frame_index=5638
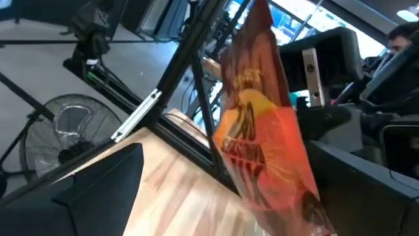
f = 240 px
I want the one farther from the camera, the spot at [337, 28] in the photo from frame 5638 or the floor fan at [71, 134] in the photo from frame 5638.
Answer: The floor fan at [71, 134] in the photo from frame 5638
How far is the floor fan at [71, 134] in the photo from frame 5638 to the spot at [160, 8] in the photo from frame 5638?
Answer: 3.25 metres
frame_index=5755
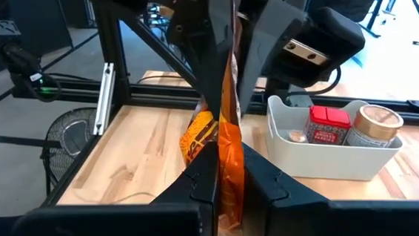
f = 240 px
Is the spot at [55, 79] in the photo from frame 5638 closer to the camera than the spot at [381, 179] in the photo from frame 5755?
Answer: Nope
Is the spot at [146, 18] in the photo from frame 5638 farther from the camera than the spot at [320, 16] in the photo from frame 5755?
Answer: Yep
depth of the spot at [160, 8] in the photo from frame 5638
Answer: 3.77 metres
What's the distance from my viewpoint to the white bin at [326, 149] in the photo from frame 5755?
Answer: 0.36 metres
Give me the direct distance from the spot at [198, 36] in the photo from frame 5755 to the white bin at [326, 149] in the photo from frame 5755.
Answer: 0.29 metres
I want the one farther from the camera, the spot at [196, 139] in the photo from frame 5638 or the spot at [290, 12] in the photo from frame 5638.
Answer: The spot at [290, 12] in the photo from frame 5638
